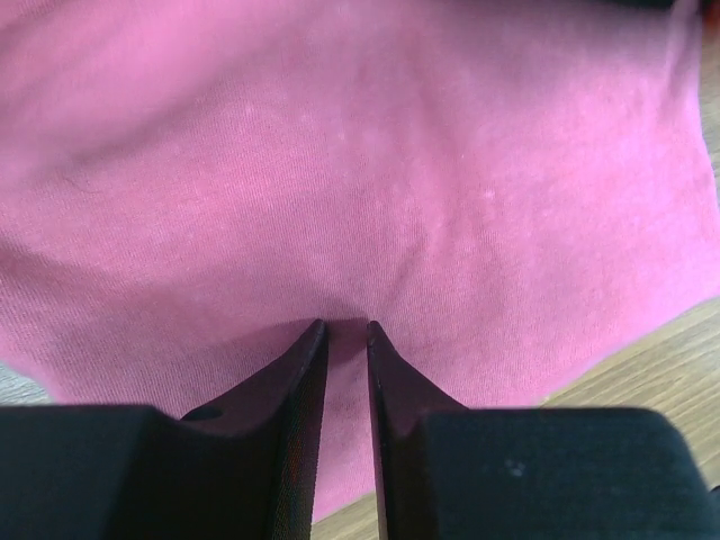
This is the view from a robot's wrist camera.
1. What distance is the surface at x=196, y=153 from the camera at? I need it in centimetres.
12.4
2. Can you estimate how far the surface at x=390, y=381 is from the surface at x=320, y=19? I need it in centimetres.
10.1
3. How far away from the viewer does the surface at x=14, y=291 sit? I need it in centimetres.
11.4
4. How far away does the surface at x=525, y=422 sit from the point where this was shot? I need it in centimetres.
3.2
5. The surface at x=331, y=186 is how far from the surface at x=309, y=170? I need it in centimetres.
0.8
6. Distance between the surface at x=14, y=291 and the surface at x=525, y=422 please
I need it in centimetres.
13.2
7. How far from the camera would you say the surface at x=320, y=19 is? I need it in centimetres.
12.3
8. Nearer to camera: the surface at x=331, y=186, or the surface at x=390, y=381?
surface at x=390, y=381
